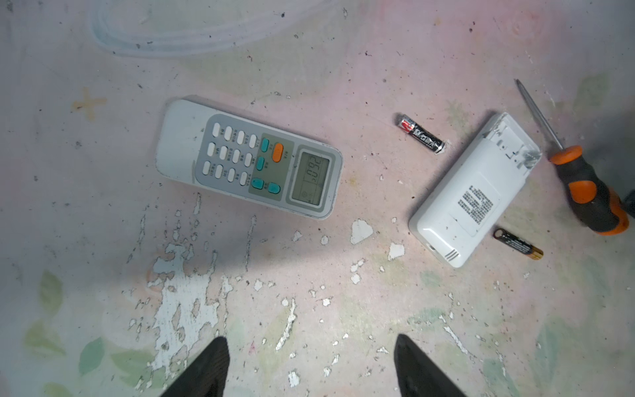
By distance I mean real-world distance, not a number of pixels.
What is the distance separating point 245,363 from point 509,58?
0.34 metres

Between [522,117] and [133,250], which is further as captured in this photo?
[522,117]

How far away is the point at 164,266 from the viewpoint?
17.5 centimetres

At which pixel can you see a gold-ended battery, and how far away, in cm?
(518, 244), 19.6 cm

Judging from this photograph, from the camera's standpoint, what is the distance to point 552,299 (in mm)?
210

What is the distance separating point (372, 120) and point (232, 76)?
123 millimetres

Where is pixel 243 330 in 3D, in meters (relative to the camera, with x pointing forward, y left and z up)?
(0.180, 0.052, -0.086)

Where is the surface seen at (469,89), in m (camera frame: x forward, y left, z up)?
(0.203, -0.147, 0.109)

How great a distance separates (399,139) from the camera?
19.6cm

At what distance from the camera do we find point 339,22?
191mm

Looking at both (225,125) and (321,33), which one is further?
(321,33)

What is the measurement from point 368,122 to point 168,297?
0.696ft

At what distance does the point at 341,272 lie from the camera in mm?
188

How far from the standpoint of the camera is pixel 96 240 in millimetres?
170

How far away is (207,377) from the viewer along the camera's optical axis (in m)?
0.07

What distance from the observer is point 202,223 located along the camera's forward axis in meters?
0.18

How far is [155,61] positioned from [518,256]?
351 millimetres

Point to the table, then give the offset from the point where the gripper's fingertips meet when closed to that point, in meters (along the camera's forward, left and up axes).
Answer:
[309,281], offset (0.091, -0.001, 0.000)

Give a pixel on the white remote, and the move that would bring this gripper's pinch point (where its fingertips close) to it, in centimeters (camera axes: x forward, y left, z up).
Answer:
(474, 192), offset (8.9, -13.7, 7.0)
